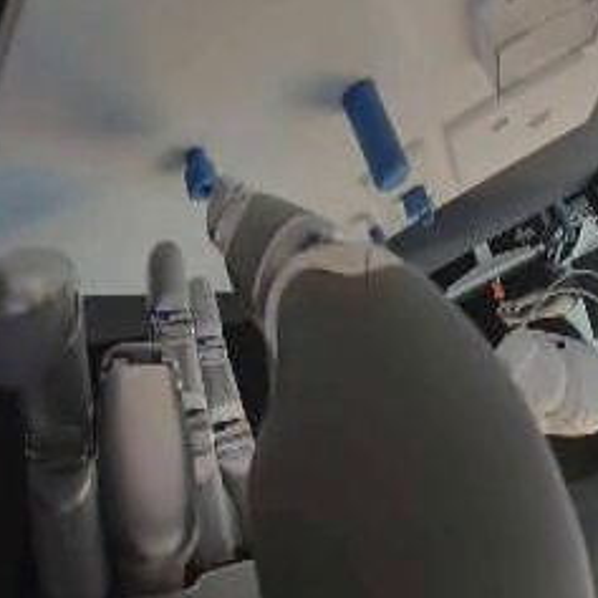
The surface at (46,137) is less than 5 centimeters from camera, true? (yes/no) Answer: no
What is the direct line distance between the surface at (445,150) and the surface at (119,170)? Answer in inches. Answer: about 8.7 inches
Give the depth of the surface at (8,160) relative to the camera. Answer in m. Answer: about 0.092 meters
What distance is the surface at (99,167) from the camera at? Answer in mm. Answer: about 120 millimeters
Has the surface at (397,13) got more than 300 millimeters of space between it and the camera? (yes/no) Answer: no
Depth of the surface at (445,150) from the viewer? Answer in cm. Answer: about 24.1 centimeters
